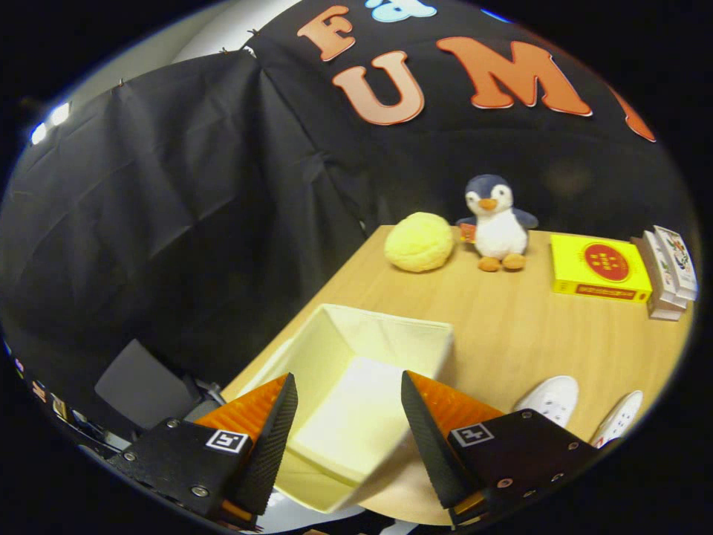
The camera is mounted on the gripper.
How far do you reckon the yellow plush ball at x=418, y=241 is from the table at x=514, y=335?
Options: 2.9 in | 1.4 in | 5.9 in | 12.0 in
12.0 in
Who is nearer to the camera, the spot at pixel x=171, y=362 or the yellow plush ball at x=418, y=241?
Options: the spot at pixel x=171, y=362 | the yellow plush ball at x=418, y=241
the yellow plush ball at x=418, y=241
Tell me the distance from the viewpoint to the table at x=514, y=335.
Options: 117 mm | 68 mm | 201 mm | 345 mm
345 mm
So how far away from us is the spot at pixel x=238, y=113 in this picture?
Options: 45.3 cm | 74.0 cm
74.0 cm
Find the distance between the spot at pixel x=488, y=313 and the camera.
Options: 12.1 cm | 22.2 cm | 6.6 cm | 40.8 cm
40.8 cm
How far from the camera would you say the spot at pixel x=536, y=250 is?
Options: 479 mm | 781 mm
479 mm
